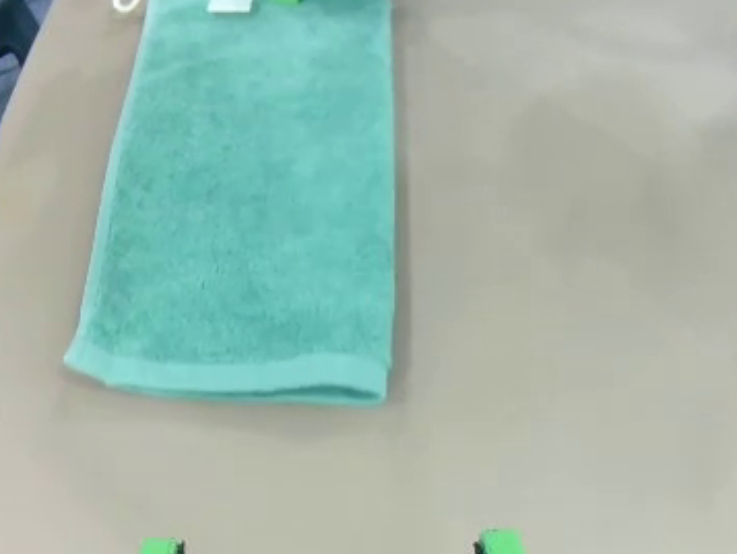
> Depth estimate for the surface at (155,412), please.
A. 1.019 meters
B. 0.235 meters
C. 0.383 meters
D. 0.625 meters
C
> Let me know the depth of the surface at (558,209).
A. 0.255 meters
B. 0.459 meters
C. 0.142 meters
B
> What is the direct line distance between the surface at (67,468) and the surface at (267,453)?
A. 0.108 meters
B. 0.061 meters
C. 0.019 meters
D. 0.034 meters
A
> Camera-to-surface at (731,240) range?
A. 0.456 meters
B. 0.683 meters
A
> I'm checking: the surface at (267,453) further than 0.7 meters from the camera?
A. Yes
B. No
B
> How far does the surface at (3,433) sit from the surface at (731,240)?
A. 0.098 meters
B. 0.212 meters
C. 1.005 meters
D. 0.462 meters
D
